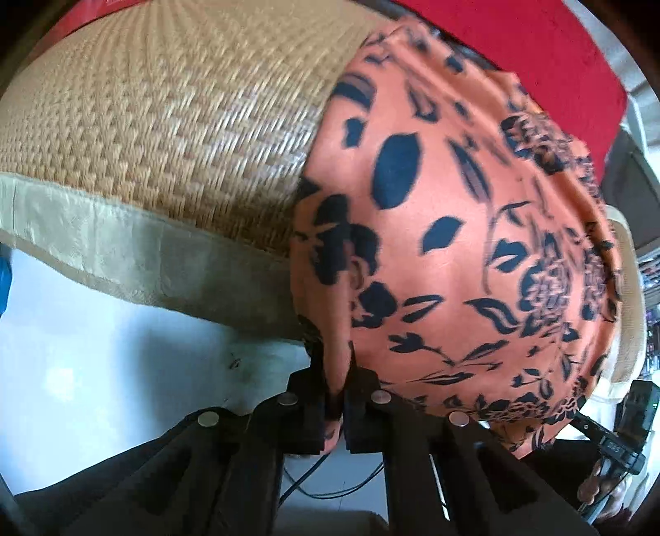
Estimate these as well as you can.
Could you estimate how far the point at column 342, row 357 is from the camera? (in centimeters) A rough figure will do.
About 9cm
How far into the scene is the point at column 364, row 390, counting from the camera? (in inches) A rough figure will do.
About 3in
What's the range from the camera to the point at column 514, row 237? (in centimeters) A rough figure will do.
About 8cm
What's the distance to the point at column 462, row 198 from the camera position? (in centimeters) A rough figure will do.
About 8cm
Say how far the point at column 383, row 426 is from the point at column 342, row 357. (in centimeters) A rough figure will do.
About 3cm
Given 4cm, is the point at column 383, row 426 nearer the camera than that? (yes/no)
No
